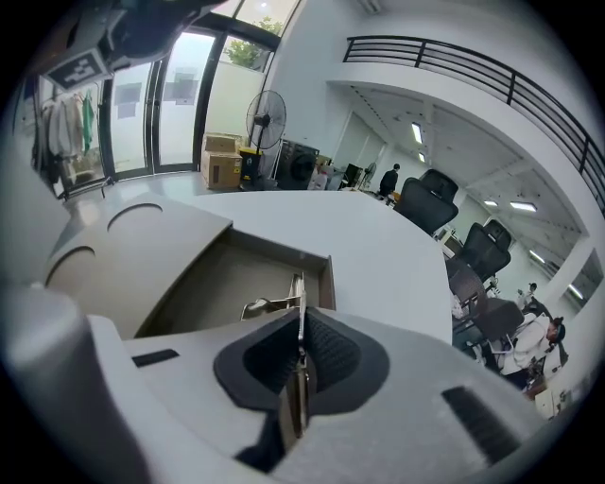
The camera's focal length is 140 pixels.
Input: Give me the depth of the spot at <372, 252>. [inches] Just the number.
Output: 13.7
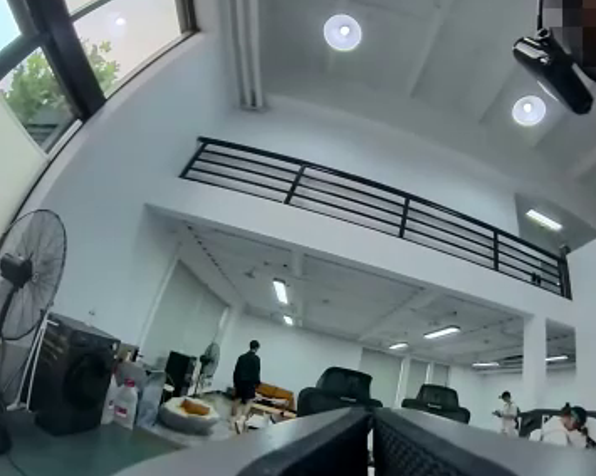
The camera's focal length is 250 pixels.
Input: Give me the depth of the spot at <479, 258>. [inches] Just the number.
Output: 120.8
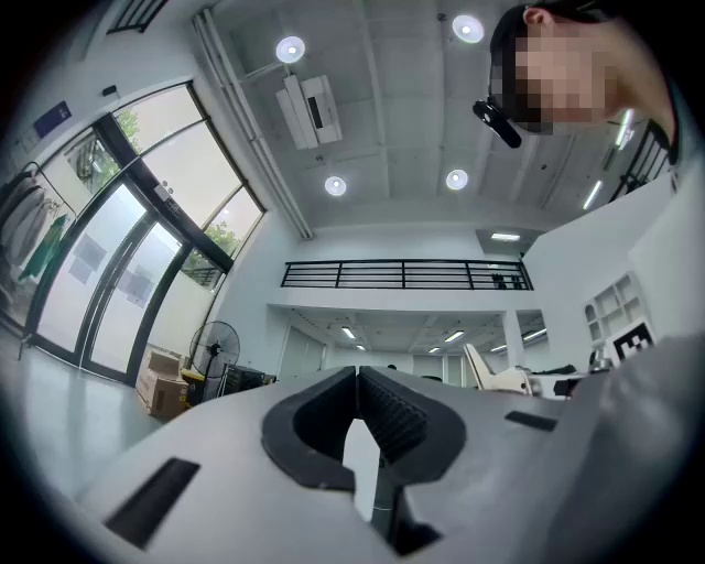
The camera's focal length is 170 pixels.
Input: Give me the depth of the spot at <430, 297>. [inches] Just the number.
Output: 123.3
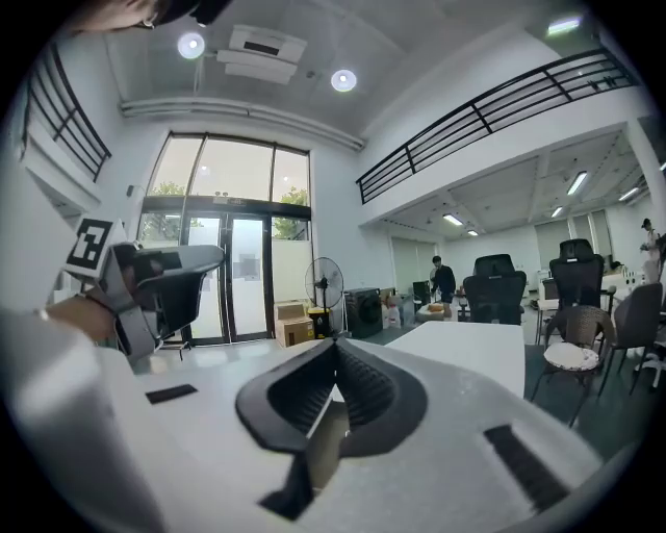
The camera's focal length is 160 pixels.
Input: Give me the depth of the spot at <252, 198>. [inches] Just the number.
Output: 119.7
